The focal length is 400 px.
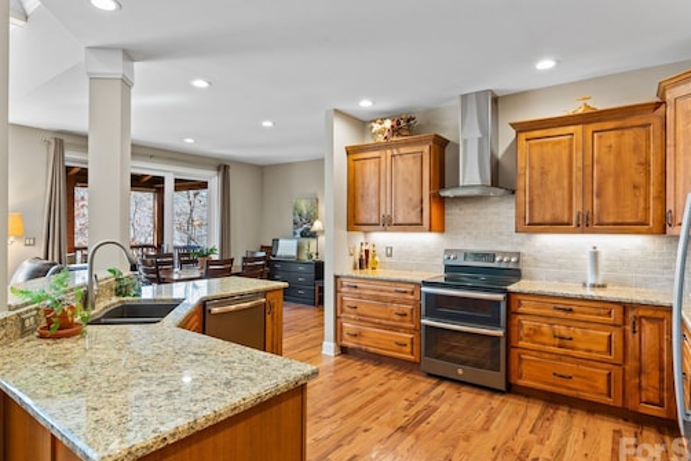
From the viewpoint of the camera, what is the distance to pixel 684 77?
2.62 metres

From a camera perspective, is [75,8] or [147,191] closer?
[75,8]

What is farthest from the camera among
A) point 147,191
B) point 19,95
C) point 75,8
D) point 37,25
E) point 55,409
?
point 147,191

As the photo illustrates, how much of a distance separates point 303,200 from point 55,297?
19.7 feet

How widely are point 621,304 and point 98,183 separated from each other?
3736 millimetres

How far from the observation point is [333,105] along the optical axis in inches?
163

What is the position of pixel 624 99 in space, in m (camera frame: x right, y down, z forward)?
(2.25, -1.06, 3.34)

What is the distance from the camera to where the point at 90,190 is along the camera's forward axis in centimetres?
262

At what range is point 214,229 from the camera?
7.51m

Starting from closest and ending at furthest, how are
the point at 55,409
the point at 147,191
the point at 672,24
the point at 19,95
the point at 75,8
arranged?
1. the point at 55,409
2. the point at 75,8
3. the point at 672,24
4. the point at 19,95
5. the point at 147,191

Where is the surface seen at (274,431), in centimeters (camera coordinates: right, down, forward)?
(-22, 61, 120)

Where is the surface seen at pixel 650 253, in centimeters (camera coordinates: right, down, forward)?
(237, 18, 326)

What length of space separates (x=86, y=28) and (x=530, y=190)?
3497mm

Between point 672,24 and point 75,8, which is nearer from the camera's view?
point 75,8

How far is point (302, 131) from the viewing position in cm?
542

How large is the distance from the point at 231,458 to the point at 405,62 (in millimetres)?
2853

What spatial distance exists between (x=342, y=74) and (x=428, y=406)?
2.73m

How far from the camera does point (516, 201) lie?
3539mm

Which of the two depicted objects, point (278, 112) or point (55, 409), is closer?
point (55, 409)

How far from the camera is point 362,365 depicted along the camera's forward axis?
397 centimetres

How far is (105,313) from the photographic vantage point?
224 centimetres

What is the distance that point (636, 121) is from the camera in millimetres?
3035

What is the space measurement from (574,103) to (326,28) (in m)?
2.35
